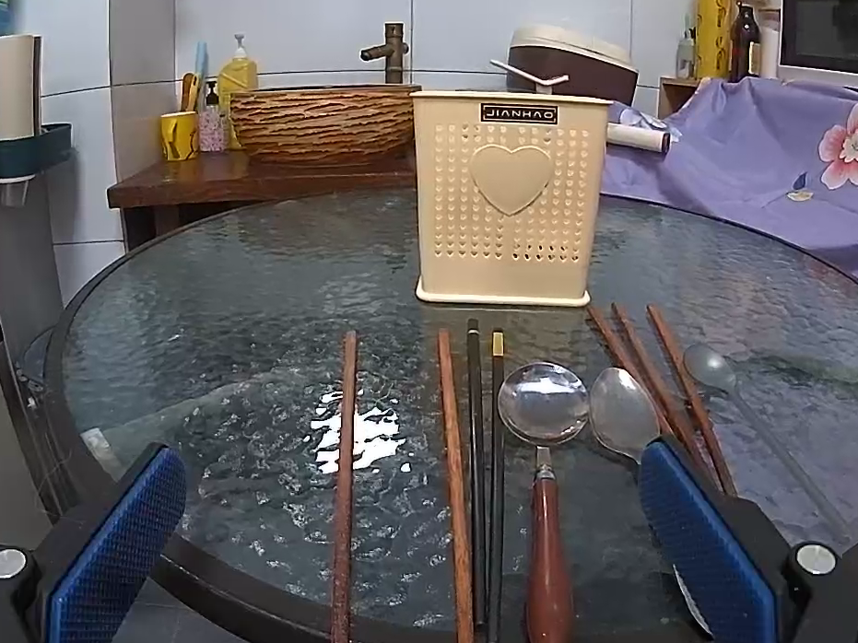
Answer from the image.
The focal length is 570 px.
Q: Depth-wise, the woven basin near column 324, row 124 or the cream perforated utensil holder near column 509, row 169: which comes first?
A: cream perforated utensil holder
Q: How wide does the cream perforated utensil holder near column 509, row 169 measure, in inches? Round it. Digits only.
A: 5
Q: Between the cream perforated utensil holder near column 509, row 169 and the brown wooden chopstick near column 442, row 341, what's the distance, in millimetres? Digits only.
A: 131
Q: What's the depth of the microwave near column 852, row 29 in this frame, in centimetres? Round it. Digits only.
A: 78
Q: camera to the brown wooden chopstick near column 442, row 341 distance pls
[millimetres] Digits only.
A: 355
